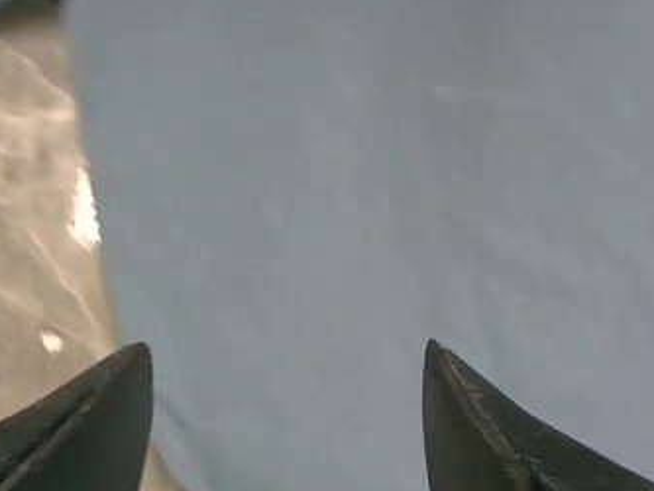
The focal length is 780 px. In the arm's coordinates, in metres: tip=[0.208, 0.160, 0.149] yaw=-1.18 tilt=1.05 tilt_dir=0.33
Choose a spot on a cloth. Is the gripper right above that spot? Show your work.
Cloth: at (533, 87)
Spot straight below the gripper: (259, 383)
Error right in the picture ≈ 0.109 m
Error up in the picture ≈ 0.120 m
Picture right, in the arm's axes = (cos(yaw), sin(yaw)) = (cos(-1.18), sin(-1.18)) = (0.381, -0.925)
Picture up, in the arm's axes = (-sin(yaw), cos(yaw)) = (0.925, 0.381)
Move = error right × picture right + error up × picture up = 0.109 × (0.381, -0.925) + 0.120 × (0.925, 0.381) = (0.153, -0.055) m
Goal = tip + move = (0.208, 0.160) + (0.153, -0.055) = (0.361, 0.105) m
Distance to move = √(0.153² + (-0.055)²) = 0.163 m
Lined up (within 0.02 m)? 0.163 ≥ 0.02, so no
